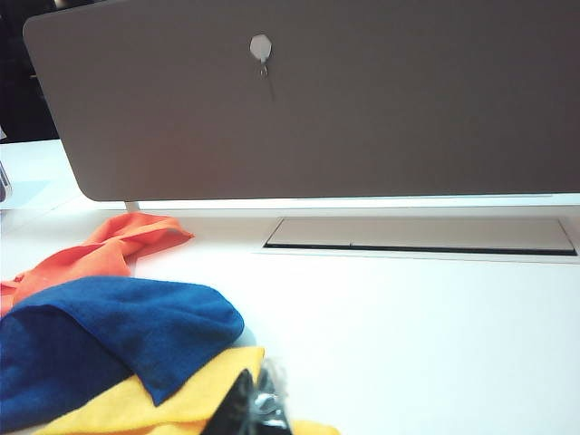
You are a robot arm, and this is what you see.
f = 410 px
Which way should the end effector shift to line up with the yellow cloth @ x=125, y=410, left or right? Answer: left
In the picture from the camera on the wrist, what's the up/down difference between the yellow cloth and the gripper's direction line? Answer: down 186 millimeters
Along the gripper's pointing direction, how far is the fingertip plane from the yellow cloth? Answer: approx. 112 millimeters
